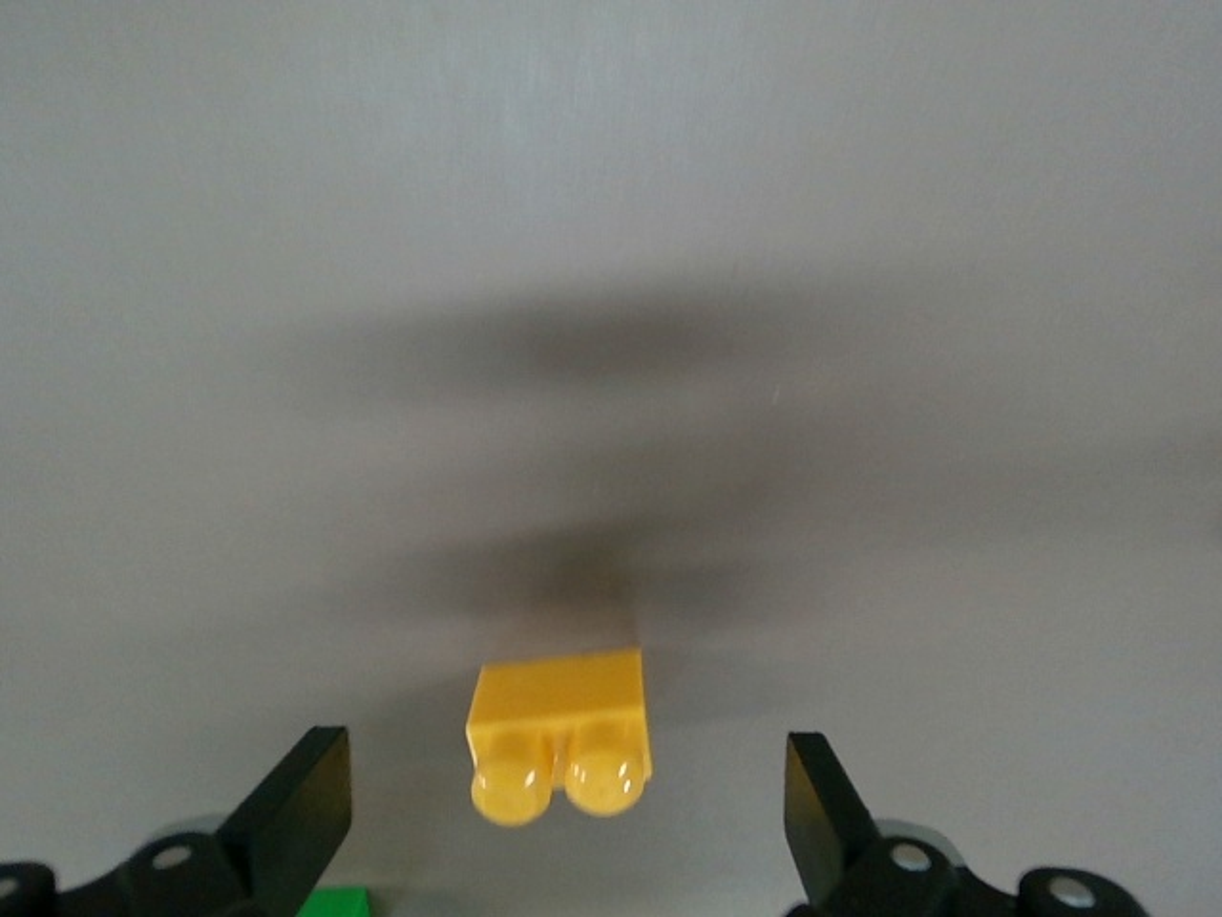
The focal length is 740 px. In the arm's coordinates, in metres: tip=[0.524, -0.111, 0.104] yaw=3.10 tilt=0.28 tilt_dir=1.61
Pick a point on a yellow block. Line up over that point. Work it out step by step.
Yellow block: pixel (562, 740)
Spot straight below the gripper: (580, 523)
Error right in the picture: about -0.007 m
Error up in the picture: about -0.065 m
Picture right, in the arm's axes = (cos(yaw), sin(yaw)) = (cos(3.10), sin(3.10)) = (-0.999, 0.042)
Picture up, in the arm's axes = (-sin(yaw), cos(yaw)) = (-0.042, -0.999)
Move = error right * picture right + error up * picture up = -0.007 * (-0.999, 0.042) + (-0.065) * (-0.042, -0.999) = (0.010, 0.065) m
Target = tip + move = (0.524, -0.111) + (0.010, 0.065) = (0.534, -0.046) m
Distance to move = sqrt(0.010^2 + 0.065^2) = 0.066 m
Lined up to begin with (within 0.02 m)? 0.066 >= 0.02, so no
